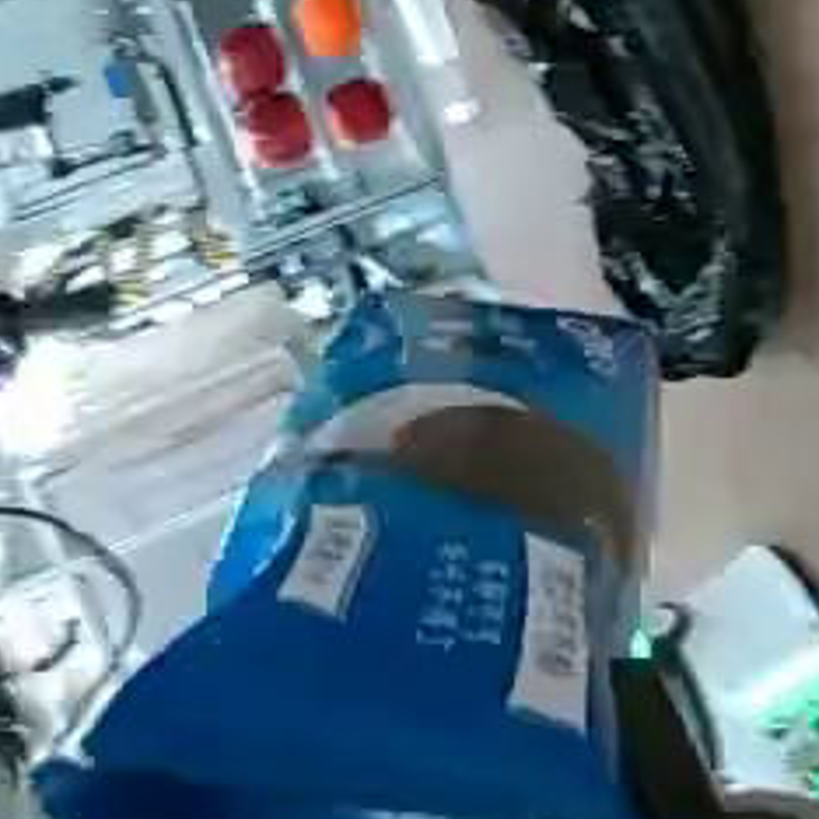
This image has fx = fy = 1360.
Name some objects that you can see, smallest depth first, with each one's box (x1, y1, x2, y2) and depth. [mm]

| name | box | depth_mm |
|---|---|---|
| red ball | [326, 77, 396, 147] | 1384 |
| red ball | [214, 24, 287, 102] | 1419 |

